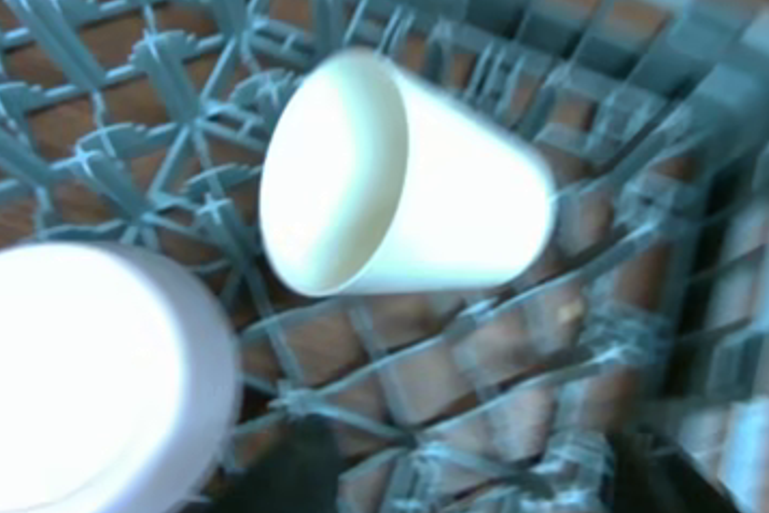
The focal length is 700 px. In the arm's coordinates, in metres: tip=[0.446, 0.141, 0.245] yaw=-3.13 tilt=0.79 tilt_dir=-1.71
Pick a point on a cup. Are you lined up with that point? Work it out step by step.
Cup: pixel (52, 404)
Spot straight below the gripper: (392, 440)
Gap right in the picture ≈ -0.115 m
Gap up in the picture ≈ 0.010 m
Picture right, in the arm's axes = (cos(yaw), sin(yaw)) = (cos(-3.13), sin(-3.13)) = (-1.000, -0.012)
Picture up, in the arm's axes = (-sin(yaw), cos(yaw)) = (0.012, -1.000)
Move = gap right · picture right + gap up · picture up = -0.115 · (-1.000, -0.012) + 0.010 · (0.012, -1.000) = (0.115, -0.009) m
New position = tip + move = (0.446, 0.141) + (0.115, -0.009) = (0.561, 0.132) m
Distance to move = √(0.115² + (-0.009)²) = 0.115 m
Lined up (within 0.02 m)? 0.115 ≥ 0.02, so no
